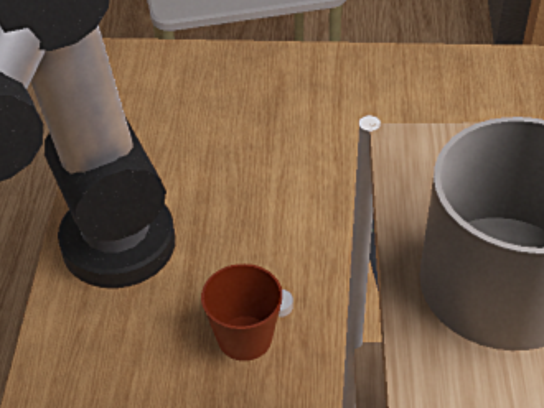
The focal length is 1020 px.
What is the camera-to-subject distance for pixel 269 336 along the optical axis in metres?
1.091

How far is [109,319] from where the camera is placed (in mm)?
1153

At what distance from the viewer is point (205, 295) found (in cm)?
108.0

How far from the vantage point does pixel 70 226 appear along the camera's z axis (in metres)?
1.204

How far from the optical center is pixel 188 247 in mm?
1224

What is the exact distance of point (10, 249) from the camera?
2.376 meters

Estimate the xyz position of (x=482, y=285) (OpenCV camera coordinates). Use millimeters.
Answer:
(102, 40, 494)

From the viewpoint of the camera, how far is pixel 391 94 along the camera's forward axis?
1402mm

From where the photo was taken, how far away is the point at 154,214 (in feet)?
3.713
